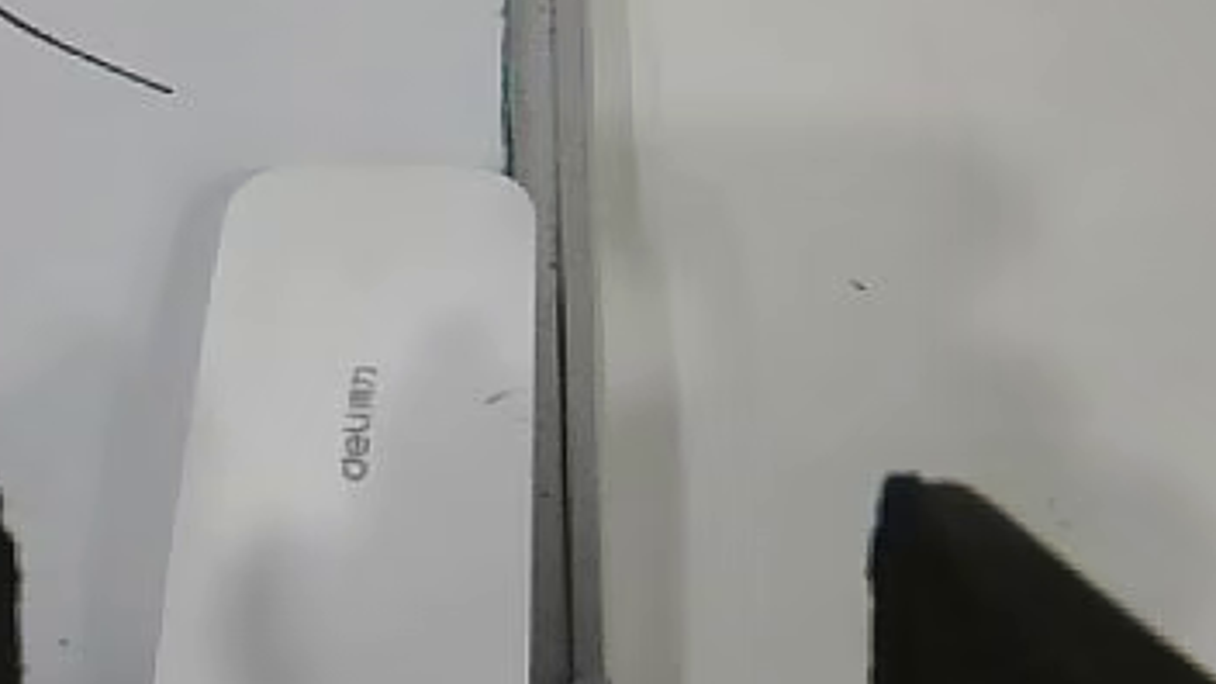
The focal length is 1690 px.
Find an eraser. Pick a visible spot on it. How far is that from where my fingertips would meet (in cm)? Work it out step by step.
Where the fingertips would meet: at (437, 596), depth ≈ 12.1 cm
Eraser: at (350, 499), depth ≈ 29.3 cm
Ahead = object depth − fingertip depth = 29.3 − 12.1 = 17.2 cm
Right of the fingertips ≈ -1.7 cm
Down from the fingertips ≈ 1.9 cm
Total distance = √(ahead² + right² + down²) = √(17.2² + (-1.7)² + 1.9²) = 17.4 cm
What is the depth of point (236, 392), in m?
0.305
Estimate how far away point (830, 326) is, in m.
0.362
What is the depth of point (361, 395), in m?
0.304
